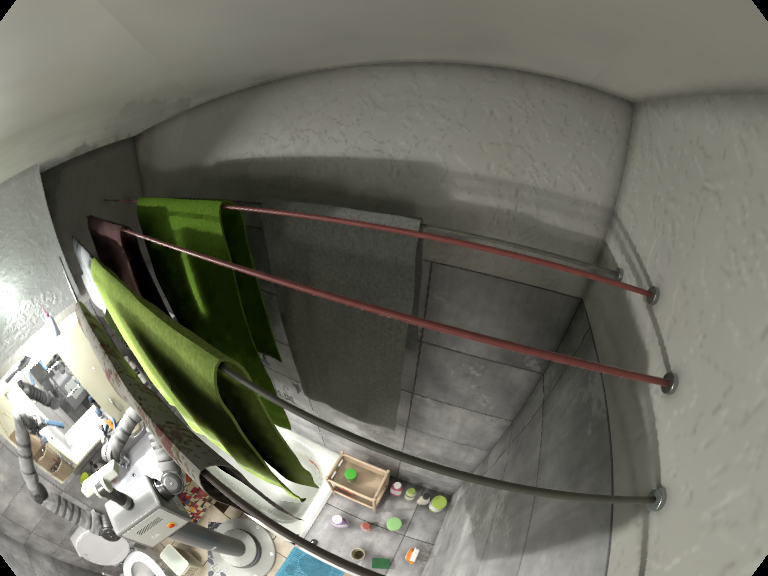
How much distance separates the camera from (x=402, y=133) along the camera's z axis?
505mm

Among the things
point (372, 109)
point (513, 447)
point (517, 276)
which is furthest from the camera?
point (513, 447)

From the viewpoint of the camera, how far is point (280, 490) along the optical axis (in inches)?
62.51

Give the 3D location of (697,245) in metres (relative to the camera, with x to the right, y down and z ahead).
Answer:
(0.335, -0.045, 0.162)

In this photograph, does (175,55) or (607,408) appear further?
(607,408)

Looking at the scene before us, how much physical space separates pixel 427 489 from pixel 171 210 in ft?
5.962

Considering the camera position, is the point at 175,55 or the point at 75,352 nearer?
the point at 175,55

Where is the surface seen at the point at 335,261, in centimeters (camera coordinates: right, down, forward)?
(-9.8, -5.4, 56.3)

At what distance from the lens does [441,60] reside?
383 millimetres

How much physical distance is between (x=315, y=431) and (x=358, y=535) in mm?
689

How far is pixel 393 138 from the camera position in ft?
1.700

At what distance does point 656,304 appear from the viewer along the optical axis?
0.775ft

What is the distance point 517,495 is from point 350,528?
121.8 centimetres

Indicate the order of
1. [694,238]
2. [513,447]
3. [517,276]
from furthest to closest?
[513,447], [517,276], [694,238]

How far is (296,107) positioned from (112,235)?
26.08 inches

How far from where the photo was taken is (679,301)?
18.9 centimetres

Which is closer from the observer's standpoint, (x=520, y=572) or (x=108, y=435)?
(x=520, y=572)

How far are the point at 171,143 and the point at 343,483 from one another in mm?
1761

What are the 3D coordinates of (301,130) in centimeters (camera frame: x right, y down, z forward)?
(-19.7, -37.7, 58.2)

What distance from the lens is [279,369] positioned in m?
1.240

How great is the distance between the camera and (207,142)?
71.2 centimetres

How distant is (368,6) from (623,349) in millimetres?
525

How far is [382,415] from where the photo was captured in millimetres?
824
